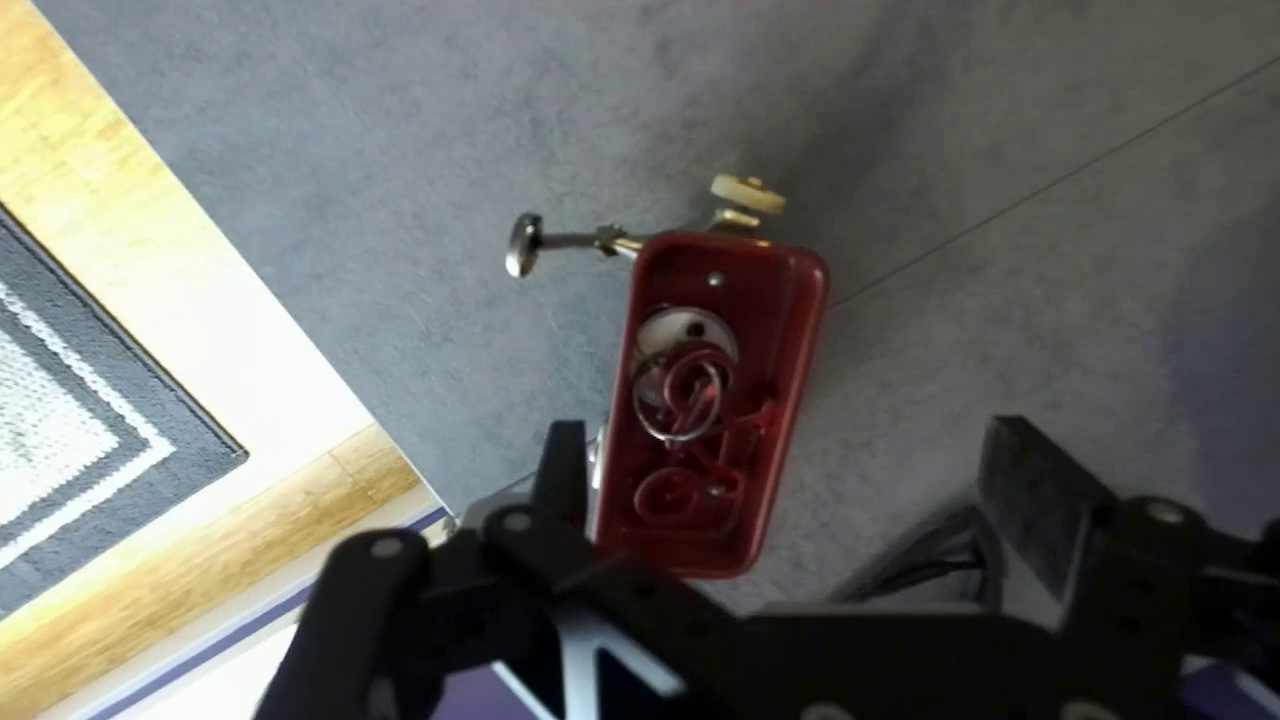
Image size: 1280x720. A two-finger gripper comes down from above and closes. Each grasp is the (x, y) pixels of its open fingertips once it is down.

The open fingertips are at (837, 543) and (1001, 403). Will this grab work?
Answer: No

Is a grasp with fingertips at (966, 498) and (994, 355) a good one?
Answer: No

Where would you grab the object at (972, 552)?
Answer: [[932, 508], [979, 600]]

